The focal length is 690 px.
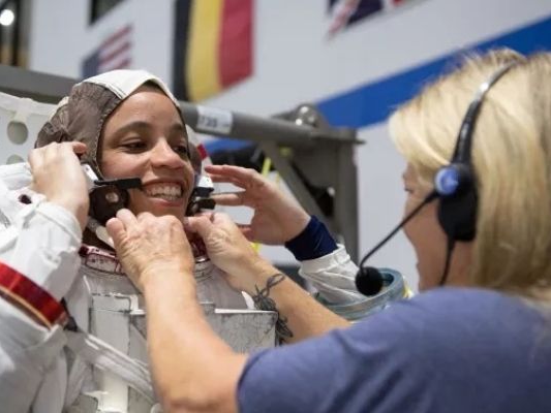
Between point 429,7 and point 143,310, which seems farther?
point 429,7

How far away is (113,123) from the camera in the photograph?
48.1 inches

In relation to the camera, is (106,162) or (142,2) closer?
(106,162)

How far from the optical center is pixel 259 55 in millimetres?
3185

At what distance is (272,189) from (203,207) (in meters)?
0.15

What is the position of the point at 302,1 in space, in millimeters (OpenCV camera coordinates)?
(114, -872, 2933)

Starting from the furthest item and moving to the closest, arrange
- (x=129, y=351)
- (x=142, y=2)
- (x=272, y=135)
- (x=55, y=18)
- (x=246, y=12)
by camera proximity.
(x=55, y=18)
(x=142, y=2)
(x=246, y=12)
(x=272, y=135)
(x=129, y=351)

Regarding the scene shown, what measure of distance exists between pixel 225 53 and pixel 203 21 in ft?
0.81

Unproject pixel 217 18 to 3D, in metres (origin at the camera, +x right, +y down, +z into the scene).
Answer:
(-0.28, -0.93, 3.38)

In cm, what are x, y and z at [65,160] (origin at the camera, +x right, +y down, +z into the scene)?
(-31, -7, 103)

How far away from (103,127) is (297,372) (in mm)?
677

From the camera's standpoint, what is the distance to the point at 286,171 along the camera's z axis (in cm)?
224

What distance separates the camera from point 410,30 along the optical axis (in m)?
2.49

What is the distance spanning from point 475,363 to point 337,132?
5.46 feet

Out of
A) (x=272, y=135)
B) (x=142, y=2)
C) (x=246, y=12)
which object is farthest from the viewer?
(x=142, y=2)

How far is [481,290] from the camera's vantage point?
75 centimetres

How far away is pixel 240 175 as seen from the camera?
4.79 feet

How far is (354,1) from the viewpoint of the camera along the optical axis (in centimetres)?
270

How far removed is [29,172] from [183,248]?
0.37 metres

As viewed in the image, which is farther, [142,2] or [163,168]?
[142,2]

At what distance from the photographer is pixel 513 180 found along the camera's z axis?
754 millimetres

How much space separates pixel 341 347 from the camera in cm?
73

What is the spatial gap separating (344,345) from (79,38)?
4.26 meters
